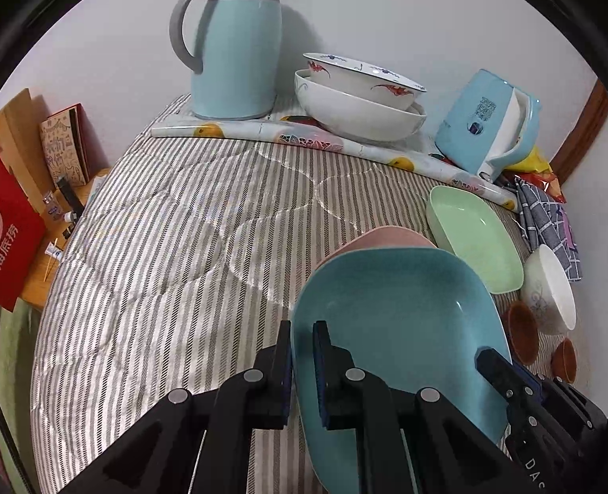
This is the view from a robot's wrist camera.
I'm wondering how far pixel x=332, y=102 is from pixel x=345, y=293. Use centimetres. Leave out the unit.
21.9

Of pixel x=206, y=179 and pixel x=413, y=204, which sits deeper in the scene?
pixel x=413, y=204

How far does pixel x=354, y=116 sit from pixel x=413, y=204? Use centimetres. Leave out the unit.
12.4

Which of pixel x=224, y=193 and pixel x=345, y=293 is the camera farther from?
pixel x=224, y=193

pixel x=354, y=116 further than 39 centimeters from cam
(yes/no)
No

